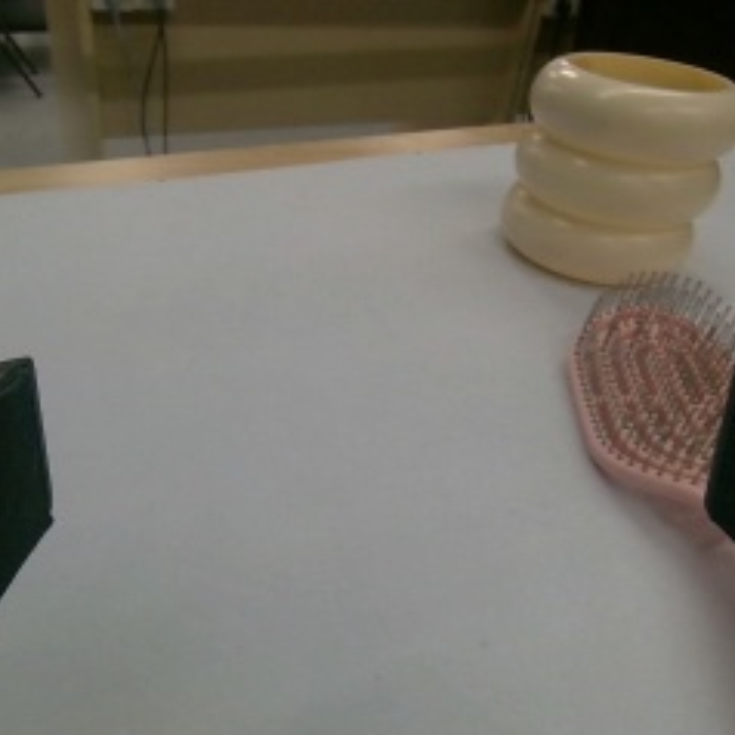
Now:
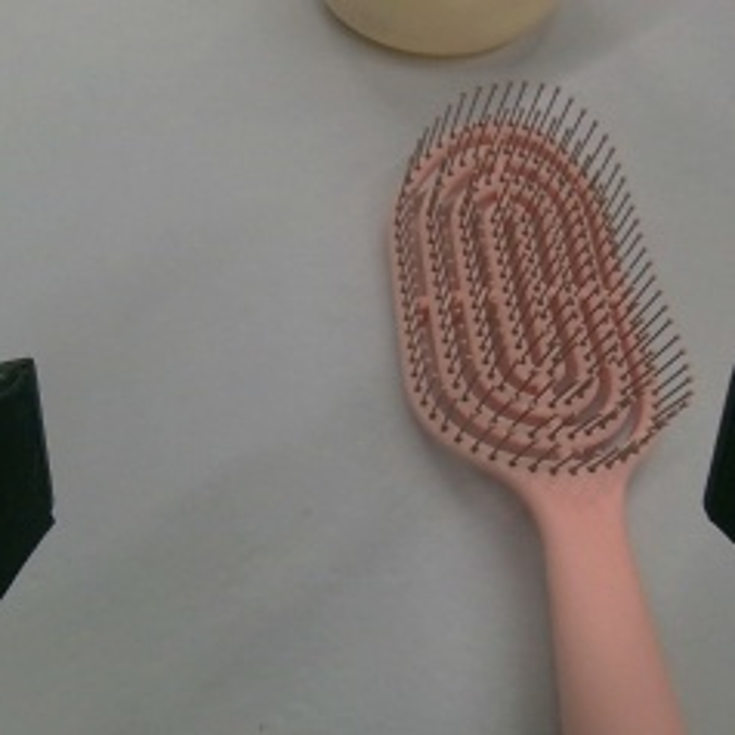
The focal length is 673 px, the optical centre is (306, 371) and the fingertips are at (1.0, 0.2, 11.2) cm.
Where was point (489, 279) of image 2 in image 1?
[653, 391]
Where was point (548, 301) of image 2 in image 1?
[700, 409]
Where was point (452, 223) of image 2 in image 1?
[621, 358]
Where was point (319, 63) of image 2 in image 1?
[508, 271]
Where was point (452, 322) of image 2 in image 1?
[627, 411]
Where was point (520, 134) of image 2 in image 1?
[666, 314]
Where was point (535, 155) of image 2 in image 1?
[680, 329]
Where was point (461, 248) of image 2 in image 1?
[629, 372]
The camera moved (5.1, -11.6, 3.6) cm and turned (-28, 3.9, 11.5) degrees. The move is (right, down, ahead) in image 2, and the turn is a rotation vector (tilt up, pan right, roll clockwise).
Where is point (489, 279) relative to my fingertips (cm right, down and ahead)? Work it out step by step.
In image 1: (653, 391)
Lens distortion: small
Corrected for the turn = (653, 391) rotated by (28, -3.9, -11.5) degrees = (601, -31)
Disparity in y = -31 - 279 = -310 px
Pixels from centre = -31 - 371 = -402 px
Depth = (focal length * move down - pixels from centre * move ahead) / disparity = (673 * (-11.6) - (-402) * 3.6) / (-310) = (-7806.8 - (-1447.2)) / (-310) = -6359.6 / (-310) = 20.5 cm
Right of the camera = (x - centre x) * depth / focal length = (489 - 306) * 20.5 / 673 = 5.6 cm
Down from the camera = (y - centre y) * depth / focal length = (279 - 371) * 20.5 / 673 = -2.8 cm
Offset = (right, down, depth) - fingertips = (5.6, -2.8, 20.5) - (1.0, 0.2, 11.2) = (4.6, -3.0, 9.3) cm
Between the fingers? no
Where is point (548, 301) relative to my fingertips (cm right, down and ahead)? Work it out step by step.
In image 1: (700, 409)
Lens distortion: small
Corrected for the turn = (700, 409) rotated by (28, -3.9, -11.5) degrees = (650, -19)
Disparity in y = -19 - 301 = -320 px
Pixels from centre = -19 - 371 = -390 px
Depth = (focal length * move down - pixels from centre * move ahead) / disparity = (673 * (-11.6) - (-390) * 3.6) / (-320) = (-7806.8 - (-1404)) / (-320) = -6402.8 / (-320) = 20.0 cm
Right of the camera = (x - centre x) * depth / focal length = (548 - 306) * 20.0 / 673 = 7.2 cm
Down from the camera = (y - centre y) * depth / focal length = (301 - 371) * 20.0 / 673 = -2.1 cm
Offset = (right, down, depth) - fingertips = (7.2, -2.1, 20.0) - (1.0, 0.2, 11.2) = (6.2, -2.3, 8.8) cm
Between the fingers? no
